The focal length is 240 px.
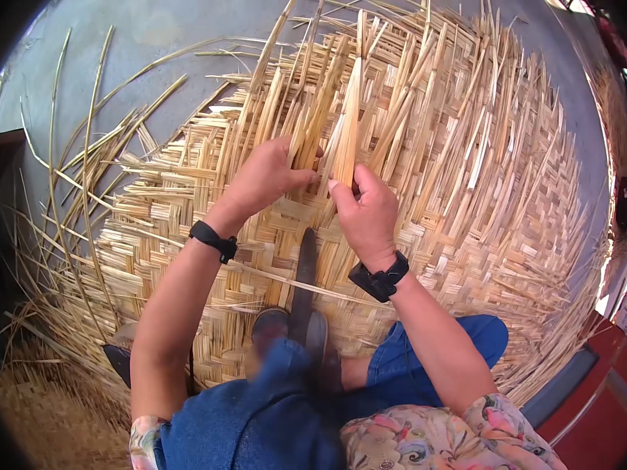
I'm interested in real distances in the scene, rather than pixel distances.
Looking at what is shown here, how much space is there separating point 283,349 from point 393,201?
0.243 metres

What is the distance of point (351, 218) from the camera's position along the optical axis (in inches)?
11.13

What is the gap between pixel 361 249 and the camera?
29.2 cm

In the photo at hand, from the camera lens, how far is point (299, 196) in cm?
35.6

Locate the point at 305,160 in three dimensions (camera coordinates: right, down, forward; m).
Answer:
(-0.012, -0.103, 0.324)

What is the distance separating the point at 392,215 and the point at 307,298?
0.211 meters

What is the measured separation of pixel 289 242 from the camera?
0.398 metres

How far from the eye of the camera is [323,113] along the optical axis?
282mm

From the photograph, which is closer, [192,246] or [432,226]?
[192,246]

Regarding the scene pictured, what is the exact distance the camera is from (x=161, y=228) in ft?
1.191

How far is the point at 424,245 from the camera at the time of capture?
428mm

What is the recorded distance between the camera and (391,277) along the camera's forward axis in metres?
0.283

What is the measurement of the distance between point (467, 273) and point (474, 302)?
0.110 m

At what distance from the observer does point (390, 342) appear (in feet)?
1.493

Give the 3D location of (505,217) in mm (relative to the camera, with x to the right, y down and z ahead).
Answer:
(432, -47, 417)

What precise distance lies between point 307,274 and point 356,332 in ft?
0.610

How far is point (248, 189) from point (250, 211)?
2.6 cm

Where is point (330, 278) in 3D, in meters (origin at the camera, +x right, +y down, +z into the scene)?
(0.030, 0.078, 0.424)

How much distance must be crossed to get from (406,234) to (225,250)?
0.309 m
